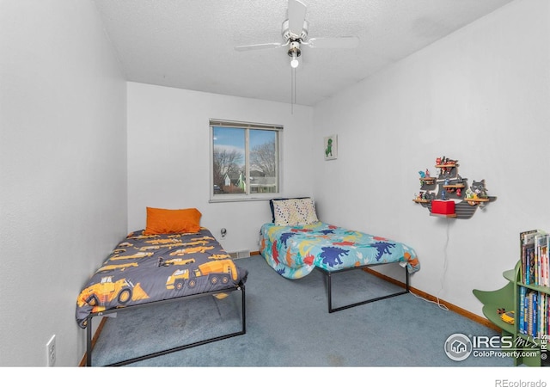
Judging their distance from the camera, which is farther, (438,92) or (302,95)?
(302,95)

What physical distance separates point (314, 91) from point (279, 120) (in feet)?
2.46

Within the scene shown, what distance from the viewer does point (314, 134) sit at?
4.35 meters

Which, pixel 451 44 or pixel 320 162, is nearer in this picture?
pixel 451 44

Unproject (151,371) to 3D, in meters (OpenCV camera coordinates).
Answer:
(-0.34, 0.49, 0.68)

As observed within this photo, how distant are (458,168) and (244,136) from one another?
2.91m

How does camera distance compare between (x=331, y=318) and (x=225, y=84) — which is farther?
(x=225, y=84)

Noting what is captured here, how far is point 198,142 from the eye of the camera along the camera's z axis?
12.0 ft

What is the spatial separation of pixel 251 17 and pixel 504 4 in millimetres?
1929

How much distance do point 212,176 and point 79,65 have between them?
2.28 metres

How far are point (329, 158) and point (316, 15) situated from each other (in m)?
2.16

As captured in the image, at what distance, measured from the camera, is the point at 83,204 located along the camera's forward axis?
1.70 m

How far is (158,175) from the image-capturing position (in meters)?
3.44

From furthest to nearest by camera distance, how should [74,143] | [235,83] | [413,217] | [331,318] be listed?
[235,83] → [413,217] → [331,318] → [74,143]

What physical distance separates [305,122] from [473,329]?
3508mm

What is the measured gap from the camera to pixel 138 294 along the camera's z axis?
1.65 m

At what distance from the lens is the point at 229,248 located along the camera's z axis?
3859mm

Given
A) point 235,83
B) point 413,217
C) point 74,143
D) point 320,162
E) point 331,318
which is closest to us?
point 74,143

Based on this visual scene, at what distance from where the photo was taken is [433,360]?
1.63 meters

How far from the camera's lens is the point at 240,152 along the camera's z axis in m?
4.03

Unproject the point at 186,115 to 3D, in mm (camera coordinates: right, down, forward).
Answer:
(-1279, -1130, 3582)

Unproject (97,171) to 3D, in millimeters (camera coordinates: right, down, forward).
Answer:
(-1462, -180, 2031)

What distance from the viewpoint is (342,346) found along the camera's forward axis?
1781 millimetres
